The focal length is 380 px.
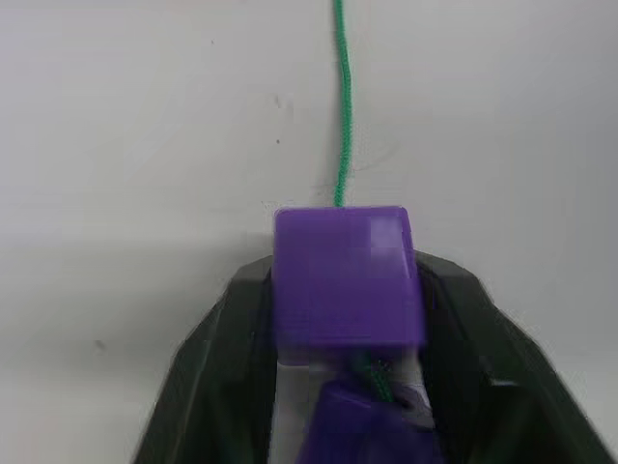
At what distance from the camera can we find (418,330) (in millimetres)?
72

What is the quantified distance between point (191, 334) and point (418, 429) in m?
0.050

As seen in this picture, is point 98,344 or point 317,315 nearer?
point 317,315

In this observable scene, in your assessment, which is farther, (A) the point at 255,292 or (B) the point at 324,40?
(B) the point at 324,40

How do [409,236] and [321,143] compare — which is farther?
[321,143]

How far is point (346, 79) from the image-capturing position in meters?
0.111

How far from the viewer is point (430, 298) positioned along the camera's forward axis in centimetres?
7.8

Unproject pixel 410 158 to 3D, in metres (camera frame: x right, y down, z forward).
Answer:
(0.030, -0.022, 0.112)

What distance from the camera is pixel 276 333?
76 mm

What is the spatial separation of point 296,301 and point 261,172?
4.9 cm

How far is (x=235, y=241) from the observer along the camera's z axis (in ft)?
0.353

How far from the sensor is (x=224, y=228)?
108 mm

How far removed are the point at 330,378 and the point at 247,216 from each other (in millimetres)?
49

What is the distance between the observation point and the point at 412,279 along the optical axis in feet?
0.246

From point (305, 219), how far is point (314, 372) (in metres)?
0.042

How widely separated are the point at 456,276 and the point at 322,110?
0.065 metres

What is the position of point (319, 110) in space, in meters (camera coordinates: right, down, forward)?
(0.003, -0.036, 0.114)

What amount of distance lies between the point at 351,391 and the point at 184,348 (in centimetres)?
4.1

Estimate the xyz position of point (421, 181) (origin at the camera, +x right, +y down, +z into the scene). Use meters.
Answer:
(0.032, -0.015, 0.110)

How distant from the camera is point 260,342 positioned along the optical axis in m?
0.068

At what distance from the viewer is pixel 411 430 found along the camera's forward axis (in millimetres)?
78
